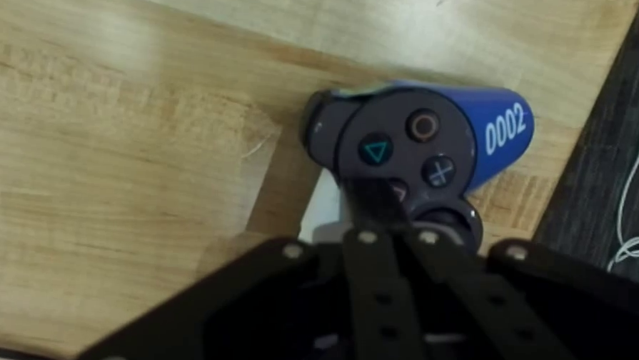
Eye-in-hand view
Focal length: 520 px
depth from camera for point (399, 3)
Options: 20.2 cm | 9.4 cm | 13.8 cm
20.2 cm
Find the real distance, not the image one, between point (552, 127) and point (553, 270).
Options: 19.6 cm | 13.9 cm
13.9 cm
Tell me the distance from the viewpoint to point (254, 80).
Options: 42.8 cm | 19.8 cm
19.8 cm
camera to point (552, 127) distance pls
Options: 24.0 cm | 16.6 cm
24.0 cm
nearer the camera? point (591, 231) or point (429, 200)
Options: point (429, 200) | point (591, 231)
point (429, 200)
